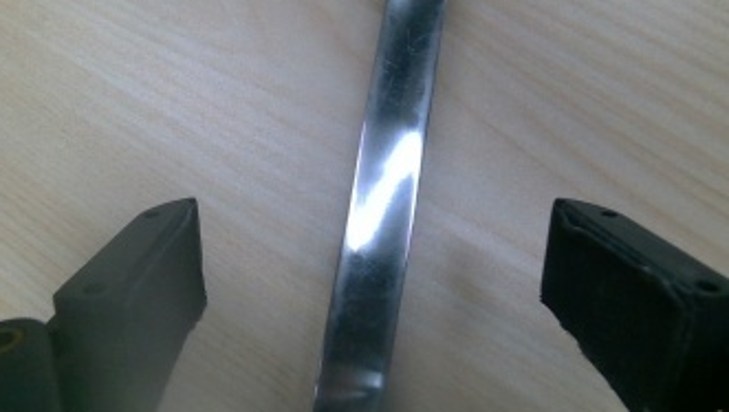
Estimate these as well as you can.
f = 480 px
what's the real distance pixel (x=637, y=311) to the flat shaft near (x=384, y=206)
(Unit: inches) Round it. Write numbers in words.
Three inches.
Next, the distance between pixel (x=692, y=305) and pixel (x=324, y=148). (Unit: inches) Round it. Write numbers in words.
Four inches.
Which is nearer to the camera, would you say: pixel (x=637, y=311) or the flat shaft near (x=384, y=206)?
Pixel (x=637, y=311).
